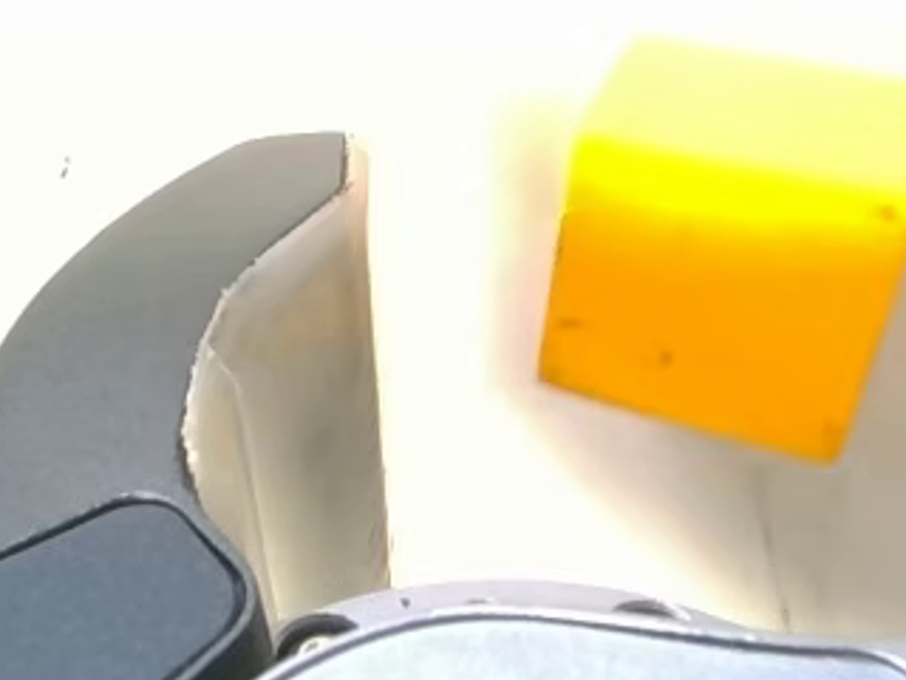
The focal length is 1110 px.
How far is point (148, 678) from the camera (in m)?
0.064
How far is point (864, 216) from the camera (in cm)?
12.5
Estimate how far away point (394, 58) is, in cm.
18.4
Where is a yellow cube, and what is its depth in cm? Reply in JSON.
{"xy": [748, 191], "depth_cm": 12.9}
